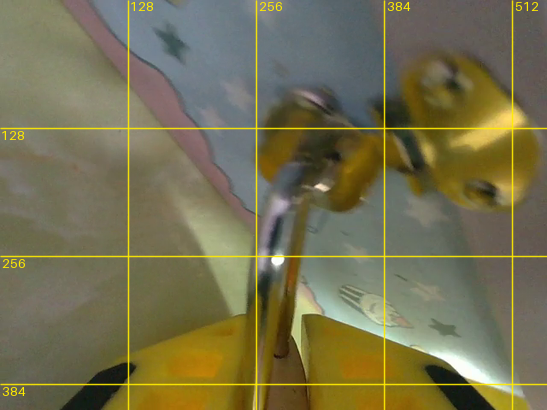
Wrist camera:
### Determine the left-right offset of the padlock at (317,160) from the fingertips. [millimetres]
It's 7 mm right.

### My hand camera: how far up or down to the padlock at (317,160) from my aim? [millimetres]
Nudge it 51 mm up.

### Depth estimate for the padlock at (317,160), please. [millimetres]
Looks like 57 mm.

